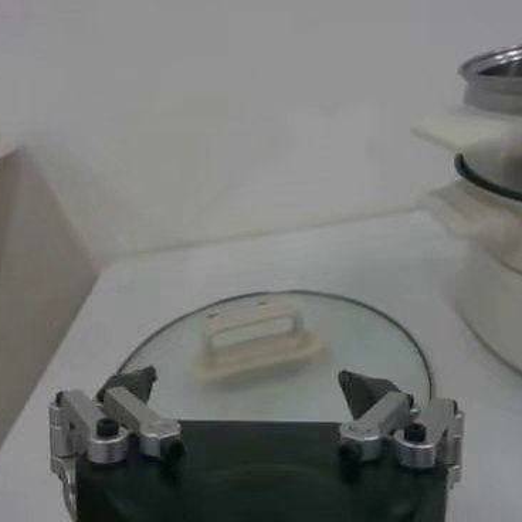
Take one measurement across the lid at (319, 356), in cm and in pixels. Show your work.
Actual size ≈ 27.5 cm
Endpoints: (132, 356), (421, 356)
Apparent size = 421 - 132 = 289 px
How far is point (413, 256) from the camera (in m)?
0.56
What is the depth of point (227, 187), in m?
0.67
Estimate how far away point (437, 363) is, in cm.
39.1
